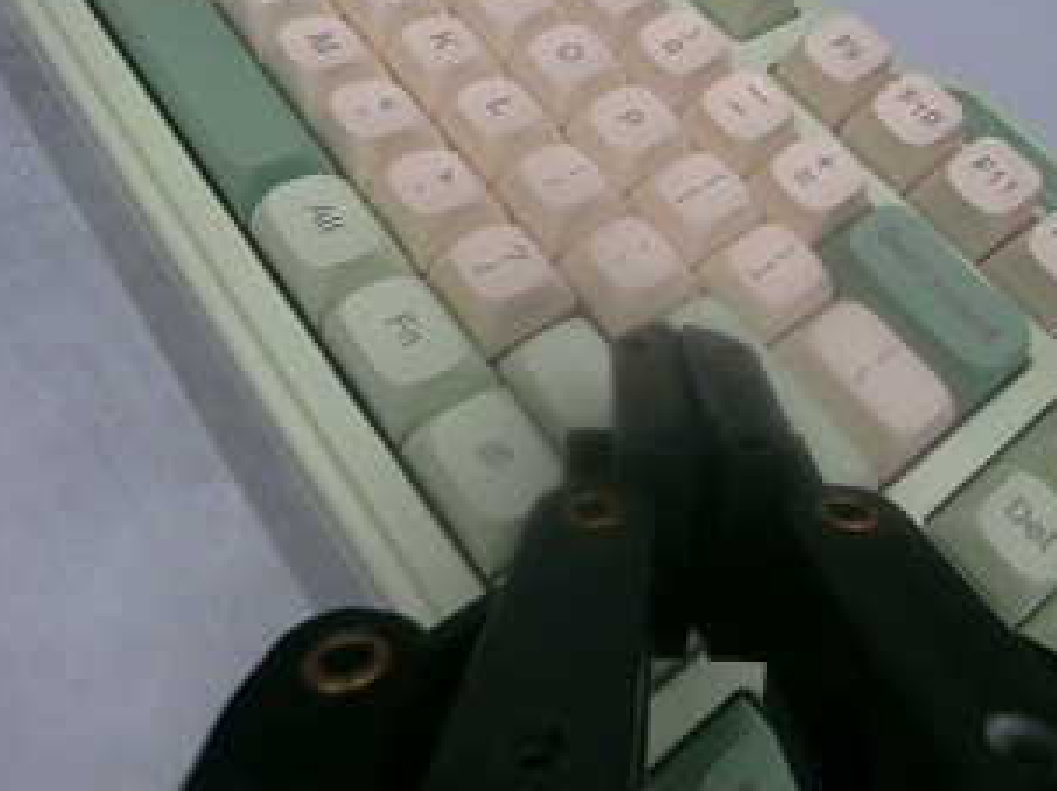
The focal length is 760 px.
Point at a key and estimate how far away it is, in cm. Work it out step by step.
Position in the image: (572, 162)
Edges: (523, 226), (596, 167)
Size in the image = √((596 − 523)² + (226 − 167)²) = 94 px
Physical size ≈ 1.7 cm
Distance from the camera = focal length × physical size / size in the image = 760 × 1.7 / 94 = 13.7 cm
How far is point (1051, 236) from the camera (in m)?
0.131
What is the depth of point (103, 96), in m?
0.132
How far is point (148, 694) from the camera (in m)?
0.107
